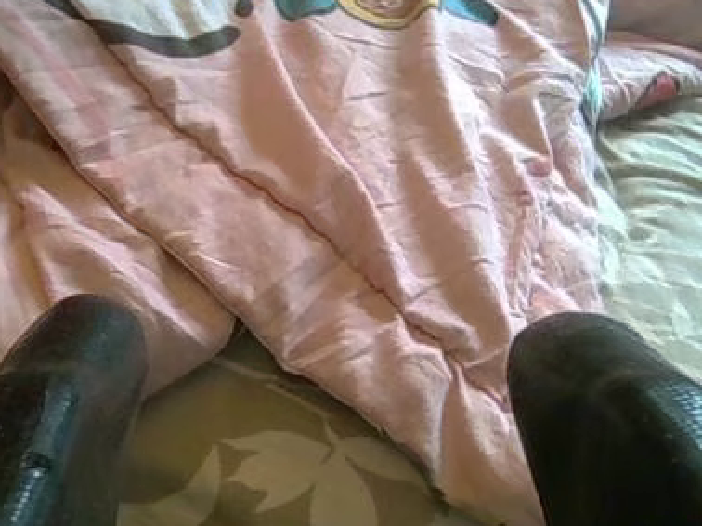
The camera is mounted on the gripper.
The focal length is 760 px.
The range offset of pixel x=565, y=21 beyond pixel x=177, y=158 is 15.8 cm.
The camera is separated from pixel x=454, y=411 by 30.0 cm.
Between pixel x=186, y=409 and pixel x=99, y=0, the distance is 18.6 cm.
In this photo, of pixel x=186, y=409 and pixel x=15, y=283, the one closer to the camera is pixel x=15, y=283.
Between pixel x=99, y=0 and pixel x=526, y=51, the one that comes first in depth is pixel x=99, y=0.
